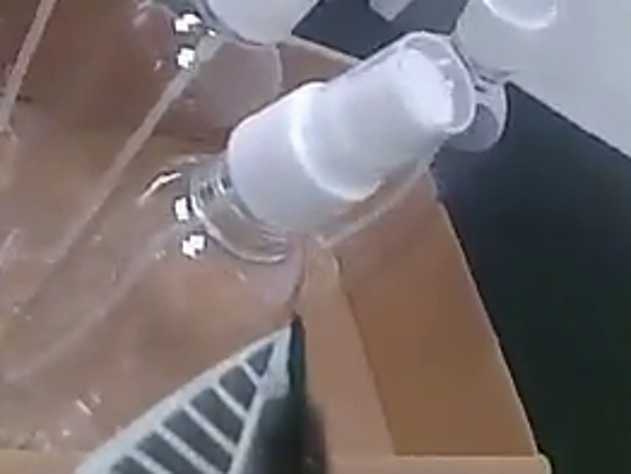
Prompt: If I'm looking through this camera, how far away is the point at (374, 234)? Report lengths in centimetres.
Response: Roughly 37.7 centimetres from the viewpoint.

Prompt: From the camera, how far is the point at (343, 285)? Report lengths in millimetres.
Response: I'd say 384 millimetres.

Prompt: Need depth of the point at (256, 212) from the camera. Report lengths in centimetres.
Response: Maybe 19.9 centimetres.

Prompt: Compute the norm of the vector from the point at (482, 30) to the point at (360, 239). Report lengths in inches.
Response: It's about 4.1 inches.

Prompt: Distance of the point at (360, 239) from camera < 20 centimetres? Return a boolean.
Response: false

